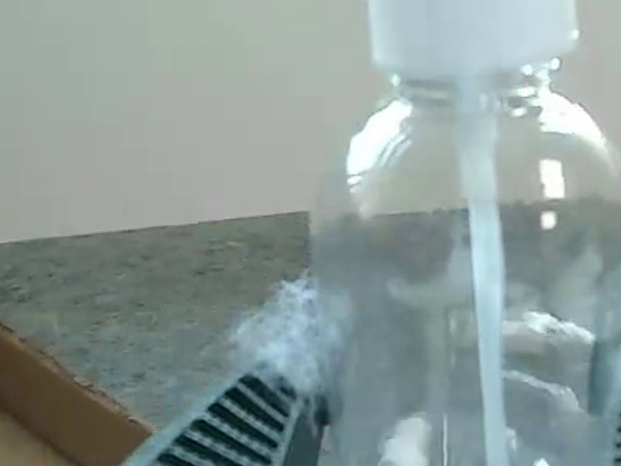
How far away does the spot at pixel (225, 19) sit from the point where this was shot in meters? Round it.
Answer:
0.45m.
How far away does the spot at pixel (285, 249) sit from the point where this was shot in meters? Round it.
Answer:
0.47m.
How far away does the spot at pixel (203, 328) sit from the point where this was shot in meters? Round it.
Answer:
0.39m.
How far away does the spot at pixel (344, 42) sit from the point where this was shot in meters? Round it.
Answer:
0.48m.
